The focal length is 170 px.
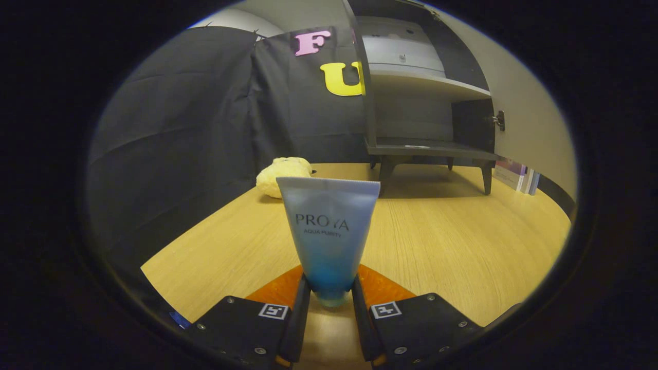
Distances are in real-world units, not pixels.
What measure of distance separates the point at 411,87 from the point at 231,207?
608mm

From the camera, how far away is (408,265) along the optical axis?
6.78 inches

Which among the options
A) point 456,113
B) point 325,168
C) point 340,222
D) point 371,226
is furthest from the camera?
point 325,168

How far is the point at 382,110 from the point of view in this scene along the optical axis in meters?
0.465

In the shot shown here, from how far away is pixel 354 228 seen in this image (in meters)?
0.081

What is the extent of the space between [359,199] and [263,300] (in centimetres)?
9.1

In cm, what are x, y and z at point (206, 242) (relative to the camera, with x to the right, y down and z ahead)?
(-24.7, 11.4, 24.4)

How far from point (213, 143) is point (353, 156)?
699mm

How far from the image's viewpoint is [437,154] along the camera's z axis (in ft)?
0.921

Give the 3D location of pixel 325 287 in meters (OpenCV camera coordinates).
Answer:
(-0.006, 0.077, 0.100)

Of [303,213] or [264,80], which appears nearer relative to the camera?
[303,213]

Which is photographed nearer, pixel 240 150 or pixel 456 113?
pixel 456 113

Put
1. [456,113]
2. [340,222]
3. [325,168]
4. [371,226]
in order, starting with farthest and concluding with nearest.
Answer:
[325,168]
[456,113]
[371,226]
[340,222]

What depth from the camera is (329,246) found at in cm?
8.4

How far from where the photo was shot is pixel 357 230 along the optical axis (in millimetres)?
82

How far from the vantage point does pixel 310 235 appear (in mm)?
83

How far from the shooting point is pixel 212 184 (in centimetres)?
63.2

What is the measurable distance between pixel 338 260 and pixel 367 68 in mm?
358

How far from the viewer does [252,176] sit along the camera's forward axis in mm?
818

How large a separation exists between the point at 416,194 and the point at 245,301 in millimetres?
386

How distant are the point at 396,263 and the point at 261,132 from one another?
0.876 metres

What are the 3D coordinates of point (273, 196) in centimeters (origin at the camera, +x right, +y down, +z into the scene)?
(-14.5, 1.2, 38.7)

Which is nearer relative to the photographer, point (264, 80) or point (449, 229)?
point (449, 229)
